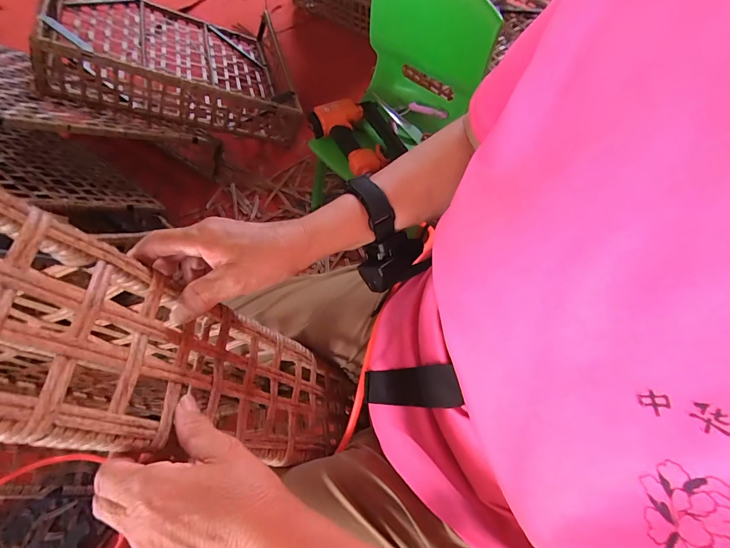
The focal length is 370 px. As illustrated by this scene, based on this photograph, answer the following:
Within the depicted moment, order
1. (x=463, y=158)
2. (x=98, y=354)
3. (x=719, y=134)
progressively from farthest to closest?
(x=463, y=158) → (x=98, y=354) → (x=719, y=134)

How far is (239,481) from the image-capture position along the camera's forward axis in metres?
0.230

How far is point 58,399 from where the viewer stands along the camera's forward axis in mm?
213

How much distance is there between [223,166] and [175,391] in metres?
1.011

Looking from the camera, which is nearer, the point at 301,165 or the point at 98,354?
the point at 98,354

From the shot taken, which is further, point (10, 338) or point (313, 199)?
point (313, 199)

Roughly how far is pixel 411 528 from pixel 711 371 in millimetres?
286

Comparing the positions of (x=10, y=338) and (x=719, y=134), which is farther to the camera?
(x=10, y=338)

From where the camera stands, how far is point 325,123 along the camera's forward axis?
0.790 m

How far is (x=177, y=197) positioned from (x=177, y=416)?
1.013 m

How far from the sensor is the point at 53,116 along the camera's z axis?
0.743 meters

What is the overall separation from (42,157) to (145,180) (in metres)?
0.229

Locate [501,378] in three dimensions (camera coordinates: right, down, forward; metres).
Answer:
(0.083, 0.063, 0.224)

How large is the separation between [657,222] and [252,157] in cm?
115.1

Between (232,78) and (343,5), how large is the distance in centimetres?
69.2

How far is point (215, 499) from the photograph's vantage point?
0.720ft

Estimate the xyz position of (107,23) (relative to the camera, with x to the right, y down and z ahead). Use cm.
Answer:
(-81.0, -78.5, 115.9)

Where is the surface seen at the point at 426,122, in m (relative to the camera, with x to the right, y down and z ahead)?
(0.143, -0.354, 0.861)

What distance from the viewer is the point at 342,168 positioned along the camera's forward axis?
32.44 inches

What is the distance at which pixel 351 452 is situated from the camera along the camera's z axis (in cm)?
39.2

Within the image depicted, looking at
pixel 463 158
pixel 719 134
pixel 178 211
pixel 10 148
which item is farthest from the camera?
pixel 178 211

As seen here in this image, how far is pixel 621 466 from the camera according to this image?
165 millimetres

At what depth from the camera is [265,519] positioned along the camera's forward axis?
223mm
